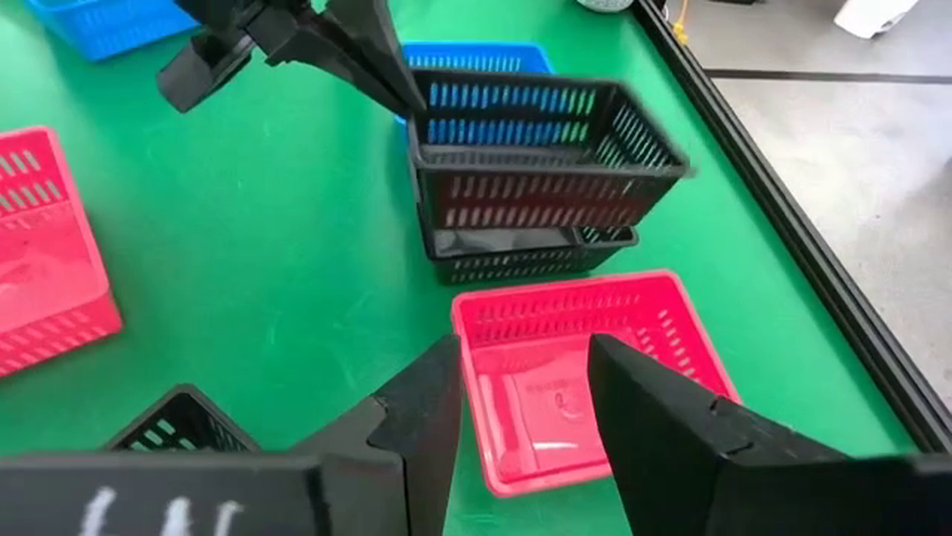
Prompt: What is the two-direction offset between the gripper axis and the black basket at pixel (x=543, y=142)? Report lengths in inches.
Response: The alignment correction needed for the black basket at pixel (x=543, y=142) in the gripper's frame is 1.4 inches to the right and 0.9 inches up.

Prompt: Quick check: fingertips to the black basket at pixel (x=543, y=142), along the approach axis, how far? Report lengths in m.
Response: The black basket at pixel (x=543, y=142) is 0.253 meters ahead.

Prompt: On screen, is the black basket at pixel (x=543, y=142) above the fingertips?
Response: Yes.

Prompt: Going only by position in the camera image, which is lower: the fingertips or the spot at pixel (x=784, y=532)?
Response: In the camera image, the spot at pixel (x=784, y=532) appears lower than the fingertips.

